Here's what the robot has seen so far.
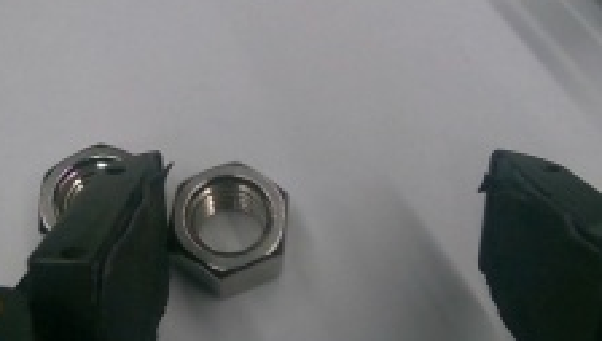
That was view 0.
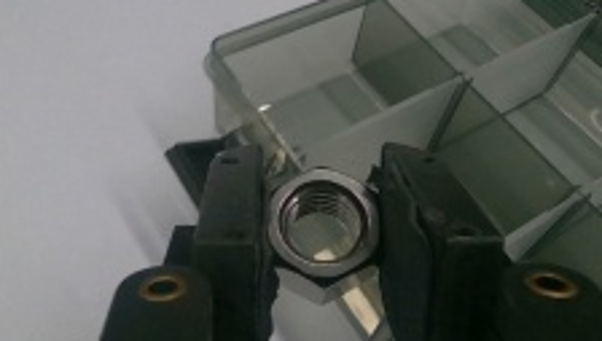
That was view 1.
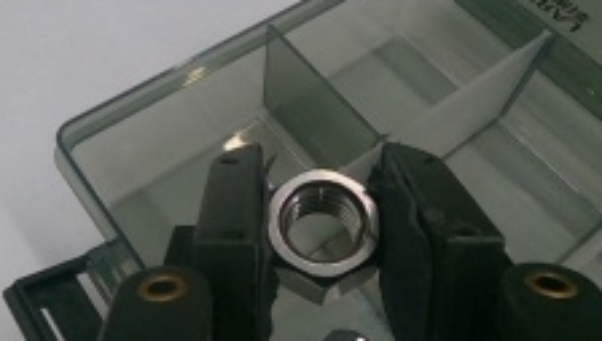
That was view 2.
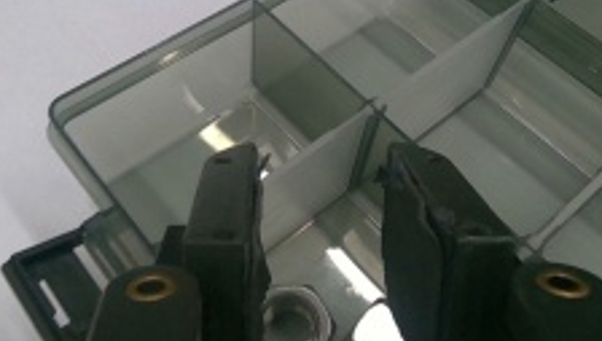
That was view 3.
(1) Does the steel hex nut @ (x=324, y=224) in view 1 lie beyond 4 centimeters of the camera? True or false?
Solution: true
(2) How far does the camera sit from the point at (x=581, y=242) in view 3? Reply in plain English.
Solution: About 17.6 centimeters.
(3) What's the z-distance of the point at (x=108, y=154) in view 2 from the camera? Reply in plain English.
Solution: I'd say 15.0 centimeters.
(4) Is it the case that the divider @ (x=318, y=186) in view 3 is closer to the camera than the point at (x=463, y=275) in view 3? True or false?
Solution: false
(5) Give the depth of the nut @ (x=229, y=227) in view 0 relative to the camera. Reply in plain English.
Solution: 11.6 centimeters.
